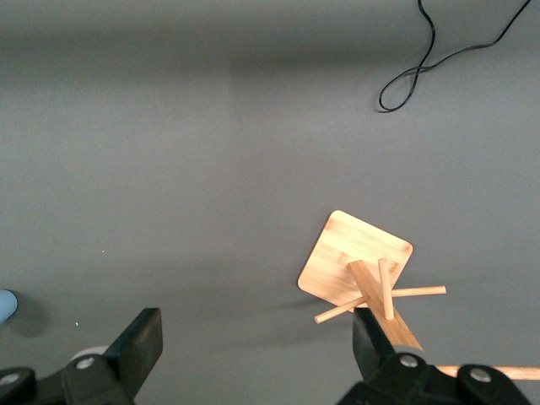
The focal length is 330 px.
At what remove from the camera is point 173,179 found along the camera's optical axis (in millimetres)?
596

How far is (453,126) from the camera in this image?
56.4cm

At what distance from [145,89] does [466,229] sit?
0.627 metres

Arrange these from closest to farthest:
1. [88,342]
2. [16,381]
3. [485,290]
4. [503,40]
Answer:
[16,381] < [503,40] < [485,290] < [88,342]

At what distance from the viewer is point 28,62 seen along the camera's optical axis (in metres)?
0.581

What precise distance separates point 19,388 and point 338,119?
1.807 feet

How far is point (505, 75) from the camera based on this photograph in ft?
1.805

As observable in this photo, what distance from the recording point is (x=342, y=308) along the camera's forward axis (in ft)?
1.480

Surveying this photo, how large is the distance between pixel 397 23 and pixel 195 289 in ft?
1.952

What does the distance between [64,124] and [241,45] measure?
353 mm

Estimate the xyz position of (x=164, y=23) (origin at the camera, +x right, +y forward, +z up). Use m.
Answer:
(-0.187, 0.563, 0.314)

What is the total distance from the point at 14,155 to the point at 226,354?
54.9 cm

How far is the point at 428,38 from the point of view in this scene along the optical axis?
54.8 centimetres

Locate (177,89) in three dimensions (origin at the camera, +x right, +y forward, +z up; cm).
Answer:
(-16.8, 57.6, 20.3)

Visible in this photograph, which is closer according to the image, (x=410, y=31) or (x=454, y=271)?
(x=410, y=31)

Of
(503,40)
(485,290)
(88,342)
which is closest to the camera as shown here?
(503,40)

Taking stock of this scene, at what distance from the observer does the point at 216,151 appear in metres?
0.586

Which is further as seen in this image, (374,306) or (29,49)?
(29,49)

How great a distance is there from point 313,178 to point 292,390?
1.365ft

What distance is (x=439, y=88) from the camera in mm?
557

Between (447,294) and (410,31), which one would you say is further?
(447,294)

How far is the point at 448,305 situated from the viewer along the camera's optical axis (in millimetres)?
603

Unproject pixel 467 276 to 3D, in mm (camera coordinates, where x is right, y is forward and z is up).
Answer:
(359, 594, -133)
